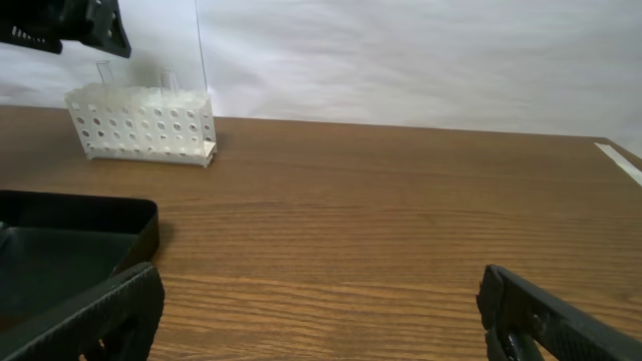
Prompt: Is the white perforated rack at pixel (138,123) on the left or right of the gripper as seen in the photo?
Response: Left

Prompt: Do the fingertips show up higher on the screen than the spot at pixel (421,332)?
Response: Yes

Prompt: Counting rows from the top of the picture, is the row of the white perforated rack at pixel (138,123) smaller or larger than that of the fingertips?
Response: Smaller

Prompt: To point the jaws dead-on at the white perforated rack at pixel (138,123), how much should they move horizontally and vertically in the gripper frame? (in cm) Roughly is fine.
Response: Left: 25 cm and down: 7 cm

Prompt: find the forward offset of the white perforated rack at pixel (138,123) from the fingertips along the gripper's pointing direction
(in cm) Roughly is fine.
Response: 35 cm

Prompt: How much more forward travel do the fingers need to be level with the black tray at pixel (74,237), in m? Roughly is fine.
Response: 0.20 m

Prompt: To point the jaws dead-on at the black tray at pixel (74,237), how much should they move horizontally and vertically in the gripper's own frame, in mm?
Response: Left: 260 mm and down: 137 mm

